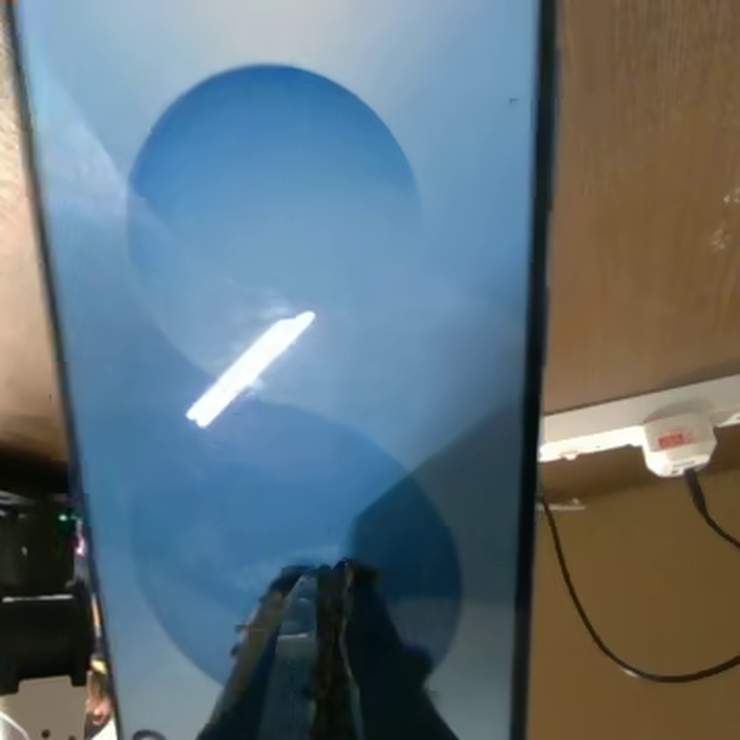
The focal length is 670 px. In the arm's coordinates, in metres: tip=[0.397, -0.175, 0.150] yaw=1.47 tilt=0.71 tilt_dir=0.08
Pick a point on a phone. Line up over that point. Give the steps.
Phone: at (290, 146)
Spot straight below the gripper: (334, 550)
Offset right in the image: about 0.001 m
Offset up in the image: about 0.038 m
Image right, in the arm's axes = (cos(yaw), sin(yaw)) = (cos(1.47), sin(1.47)) = (0.101, 0.995)
Image up, in the arm's axes = (-sin(yaw), cos(yaw)) = (-0.995, 0.101)
Move = offset right * image right + offset up * image up = 0.001 * (0.101, 0.995) + 0.038 * (-0.995, 0.101) = (-0.038, 0.005) m
Goal = tip + move = (0.397, -0.175) + (-0.038, 0.005) = (0.359, -0.170) m
Length of the move = sqrt((-0.038)^2 + 0.005^2) = 0.038 m
Lined up already (within 0.02 m)? 0.038 >= 0.02, so no
